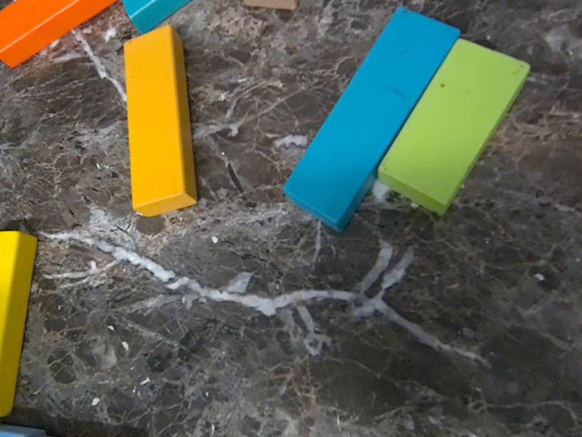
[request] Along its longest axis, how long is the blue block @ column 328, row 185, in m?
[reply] 0.092 m
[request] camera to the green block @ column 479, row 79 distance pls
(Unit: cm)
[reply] 17.4 cm
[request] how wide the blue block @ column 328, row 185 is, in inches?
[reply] 1.1 in
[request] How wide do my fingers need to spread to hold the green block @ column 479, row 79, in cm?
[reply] 3.0 cm
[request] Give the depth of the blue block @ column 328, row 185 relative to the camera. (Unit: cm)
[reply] 18.5 cm
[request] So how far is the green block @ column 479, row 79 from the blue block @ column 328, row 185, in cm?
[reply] 7.0 cm
